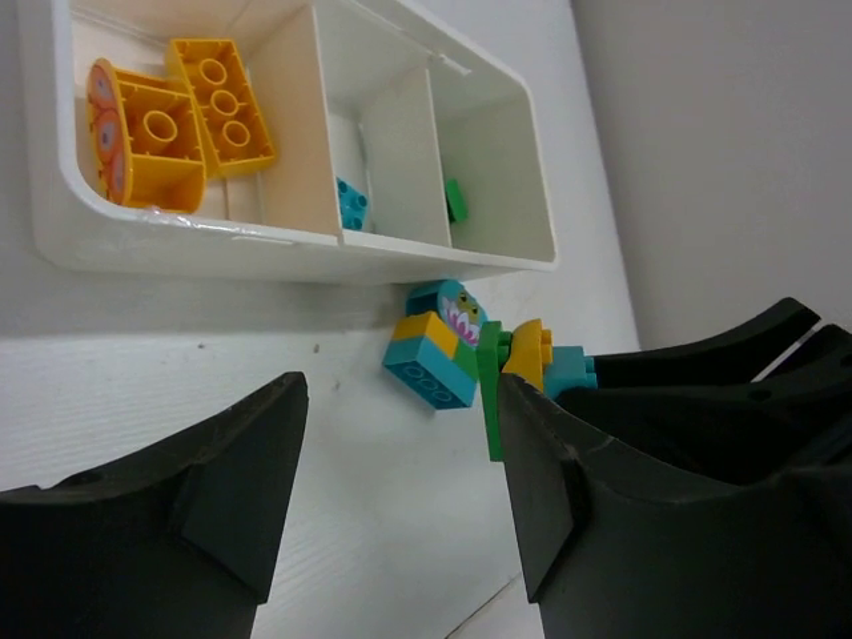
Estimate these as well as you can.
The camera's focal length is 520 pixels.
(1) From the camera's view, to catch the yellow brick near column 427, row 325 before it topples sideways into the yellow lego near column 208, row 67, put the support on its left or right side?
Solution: left
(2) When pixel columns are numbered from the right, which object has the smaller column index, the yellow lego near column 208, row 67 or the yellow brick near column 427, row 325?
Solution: the yellow brick
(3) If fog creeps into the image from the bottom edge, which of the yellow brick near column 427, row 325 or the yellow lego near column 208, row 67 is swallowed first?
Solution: the yellow brick
